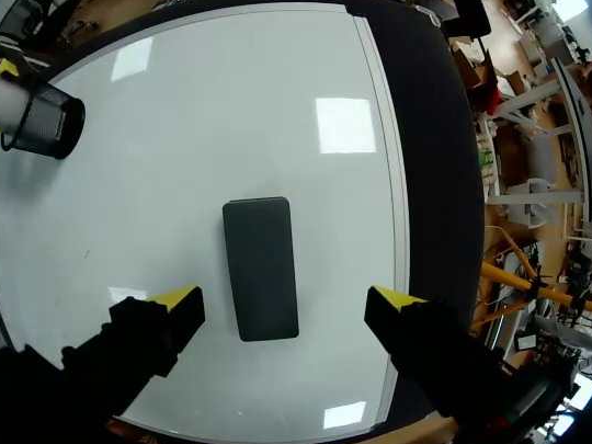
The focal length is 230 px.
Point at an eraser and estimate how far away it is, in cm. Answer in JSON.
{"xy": [262, 265], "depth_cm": 15.8}
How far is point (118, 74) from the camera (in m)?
0.192
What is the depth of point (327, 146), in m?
0.197
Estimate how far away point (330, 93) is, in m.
0.197
